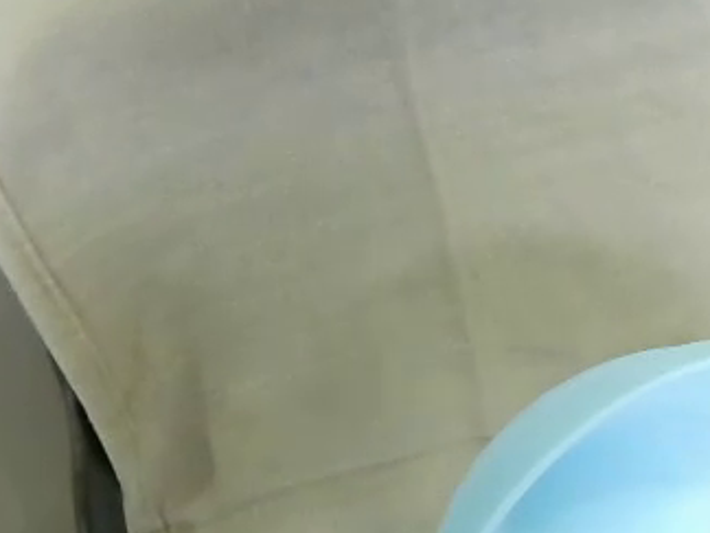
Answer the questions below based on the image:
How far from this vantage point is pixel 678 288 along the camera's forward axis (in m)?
0.218

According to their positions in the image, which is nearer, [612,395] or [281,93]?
[612,395]

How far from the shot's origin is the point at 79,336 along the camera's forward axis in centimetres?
19.0

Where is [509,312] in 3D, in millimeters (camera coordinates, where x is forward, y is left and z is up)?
(207, -41, -12)

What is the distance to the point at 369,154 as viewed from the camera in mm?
188

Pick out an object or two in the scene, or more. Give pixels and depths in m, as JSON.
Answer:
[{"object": "bowl", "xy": [686, 531], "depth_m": 0.170}]

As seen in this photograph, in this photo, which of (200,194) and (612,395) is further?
(200,194)

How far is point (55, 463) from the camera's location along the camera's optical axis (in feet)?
0.654

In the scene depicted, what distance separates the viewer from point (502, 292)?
20.5cm

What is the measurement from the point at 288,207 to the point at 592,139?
3.19 inches

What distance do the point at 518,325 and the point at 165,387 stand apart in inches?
3.68

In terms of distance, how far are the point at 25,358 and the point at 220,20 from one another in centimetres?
9.7

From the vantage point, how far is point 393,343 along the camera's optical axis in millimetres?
201

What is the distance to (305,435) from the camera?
202mm

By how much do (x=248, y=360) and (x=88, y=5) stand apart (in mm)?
94

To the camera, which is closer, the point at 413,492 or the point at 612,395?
the point at 612,395

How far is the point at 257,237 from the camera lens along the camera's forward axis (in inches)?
7.37

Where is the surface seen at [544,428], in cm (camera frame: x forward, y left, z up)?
(14.5, -3.6, -3.0)
